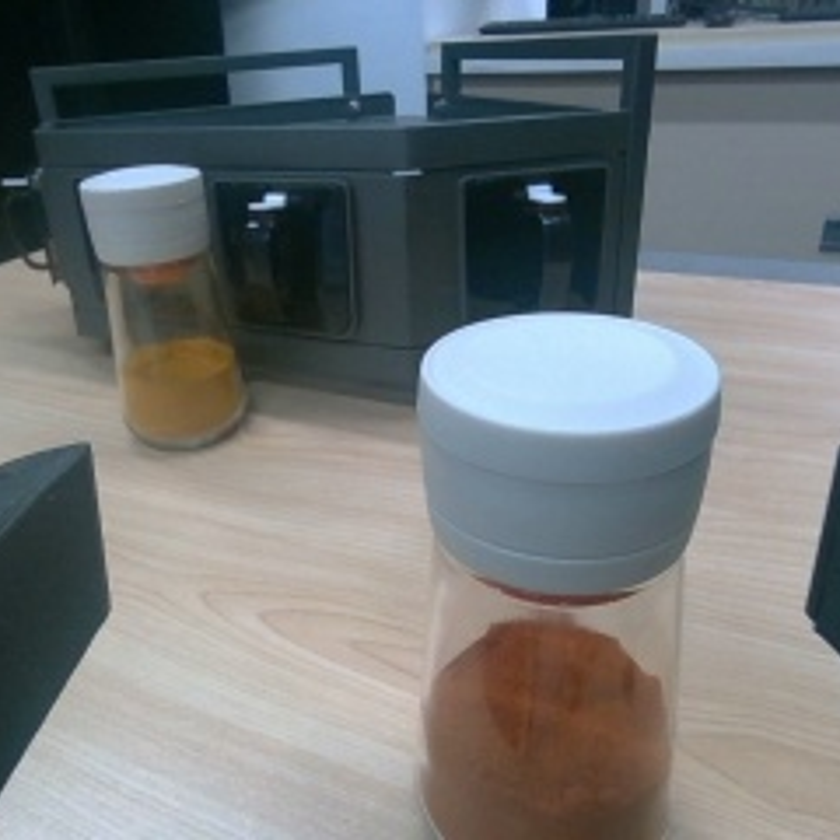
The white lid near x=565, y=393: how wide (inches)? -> 2.1in
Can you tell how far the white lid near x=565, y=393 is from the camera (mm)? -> 141mm
